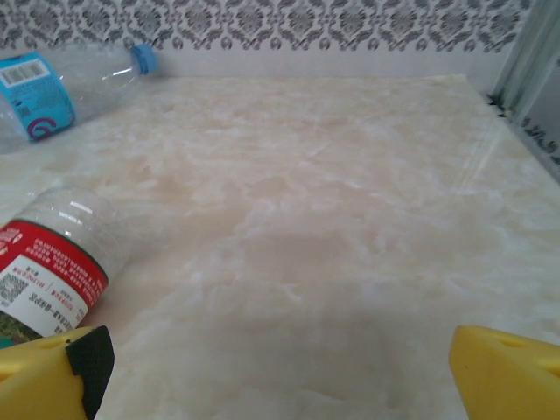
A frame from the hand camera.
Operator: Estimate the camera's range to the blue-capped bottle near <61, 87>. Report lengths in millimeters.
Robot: It's roughly 320 millimeters from the lens.
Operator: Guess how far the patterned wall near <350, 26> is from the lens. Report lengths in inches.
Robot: Estimated at 16 inches.
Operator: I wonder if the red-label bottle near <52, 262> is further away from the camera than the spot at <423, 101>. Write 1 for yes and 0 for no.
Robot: 0
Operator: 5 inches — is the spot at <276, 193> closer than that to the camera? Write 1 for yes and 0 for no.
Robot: 0
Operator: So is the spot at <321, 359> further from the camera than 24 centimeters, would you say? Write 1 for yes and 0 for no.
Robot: 0
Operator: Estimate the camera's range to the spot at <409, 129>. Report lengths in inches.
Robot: It's roughly 14 inches from the lens.
